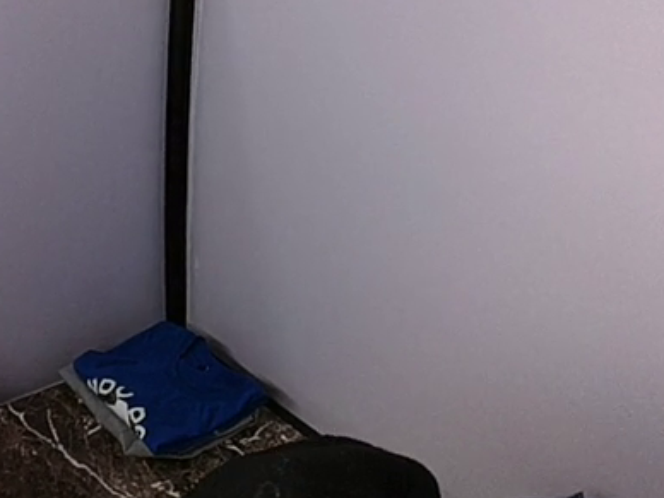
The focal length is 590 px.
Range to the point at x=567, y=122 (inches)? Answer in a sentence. Along the camera's viewing axis, the point at x=567, y=122 is 21 inches out.
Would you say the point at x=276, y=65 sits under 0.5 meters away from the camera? No
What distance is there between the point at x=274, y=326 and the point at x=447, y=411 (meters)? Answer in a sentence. Between the point at x=274, y=326 and the point at x=447, y=411, the distance is 0.32 meters.
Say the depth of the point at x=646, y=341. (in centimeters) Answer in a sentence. The range from the camera to the point at x=646, y=341 is 53 centimeters.
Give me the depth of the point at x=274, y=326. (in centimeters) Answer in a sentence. Along the camera's viewing axis, the point at x=274, y=326 is 92 centimeters out.
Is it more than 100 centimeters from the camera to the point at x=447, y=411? No
